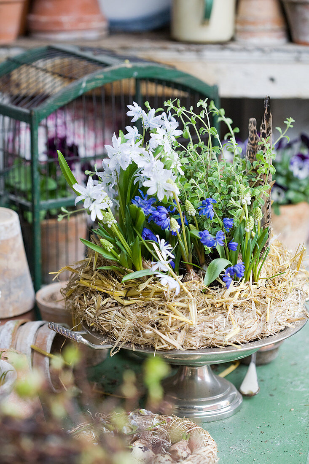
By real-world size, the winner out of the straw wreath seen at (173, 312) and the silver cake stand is the silver cake stand.
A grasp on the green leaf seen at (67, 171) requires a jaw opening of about 0.01 meters.
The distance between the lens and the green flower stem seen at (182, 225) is 0.93 meters.
